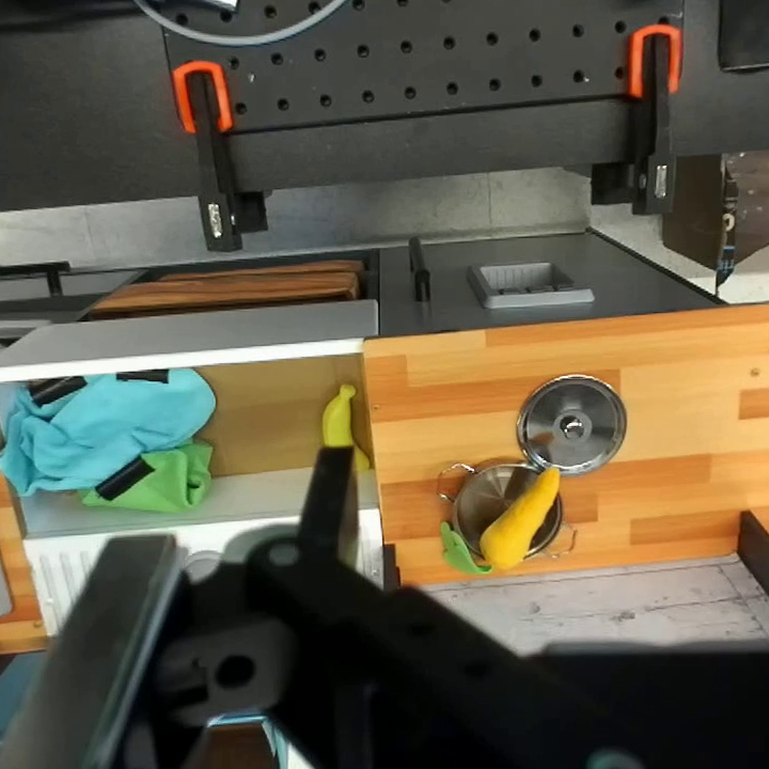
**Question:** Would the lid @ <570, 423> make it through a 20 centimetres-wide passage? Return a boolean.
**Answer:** True

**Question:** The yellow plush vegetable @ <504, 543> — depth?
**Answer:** Approx. 66 centimetres.

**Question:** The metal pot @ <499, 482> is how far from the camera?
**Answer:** Approx. 69 centimetres.

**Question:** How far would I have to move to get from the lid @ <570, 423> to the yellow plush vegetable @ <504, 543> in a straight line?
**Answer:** Approx. 12 centimetres.

